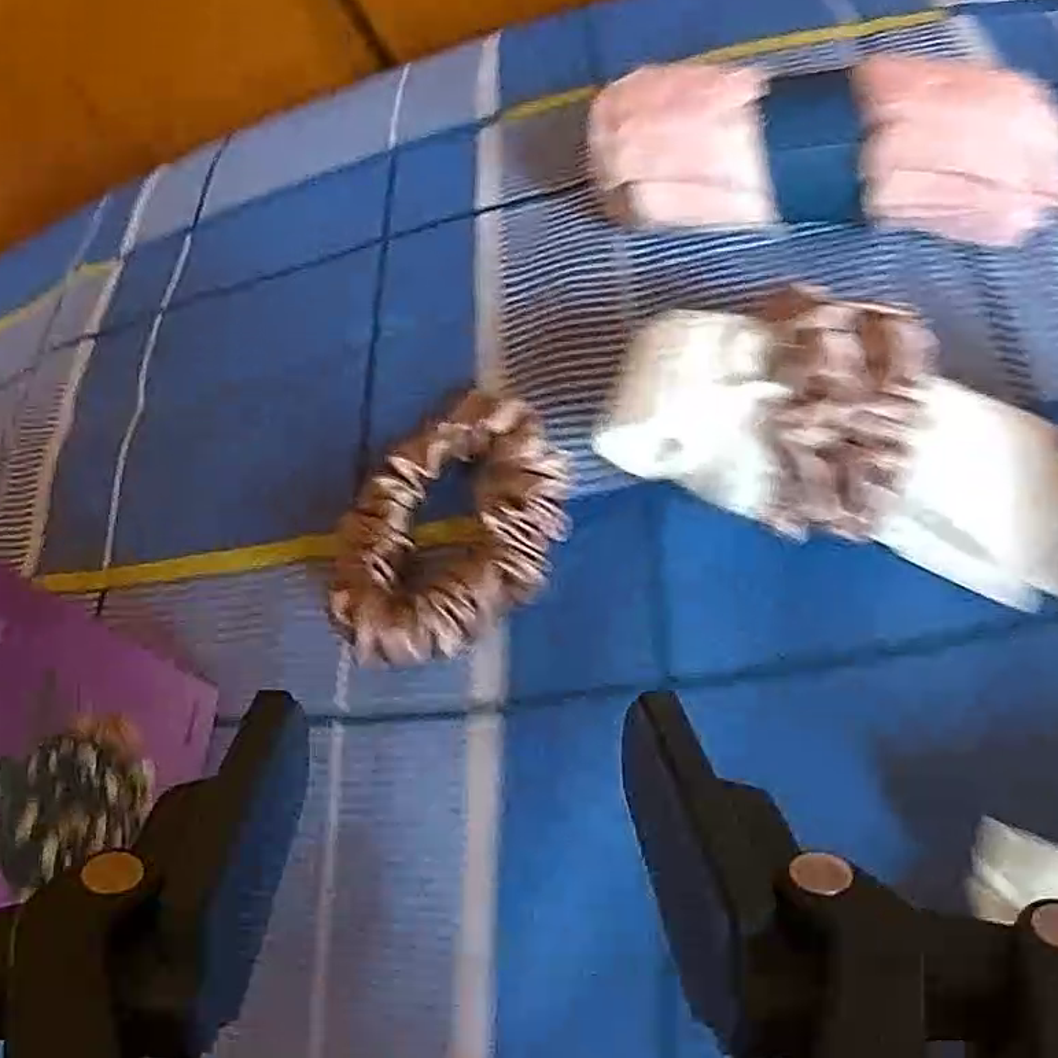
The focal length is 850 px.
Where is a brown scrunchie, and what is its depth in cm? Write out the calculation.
Position in the image: (394, 614)
Opposite edges: (332, 624), (556, 449)
Size in the image = sqrt((556 - 332)^2 + (624 - 449)^2) = 284 px
Physical size: about 6.8 cm
Depth = focal length * physical size / size in the image = 850 * 6.8 / 284 = 20.4 cm
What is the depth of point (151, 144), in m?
0.379
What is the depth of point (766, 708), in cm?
15.6
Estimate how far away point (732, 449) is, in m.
0.149
